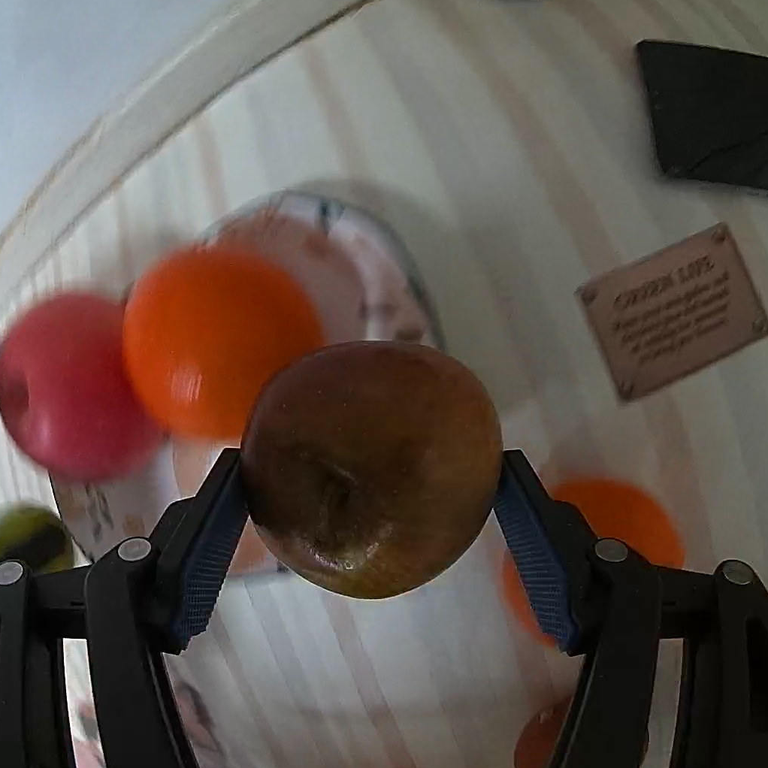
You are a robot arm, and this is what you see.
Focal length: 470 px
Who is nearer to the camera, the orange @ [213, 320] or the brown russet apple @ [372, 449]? brown russet apple
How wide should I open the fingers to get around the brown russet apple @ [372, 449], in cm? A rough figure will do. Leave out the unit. 6
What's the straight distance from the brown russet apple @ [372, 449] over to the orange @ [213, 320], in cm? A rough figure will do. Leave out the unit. 7
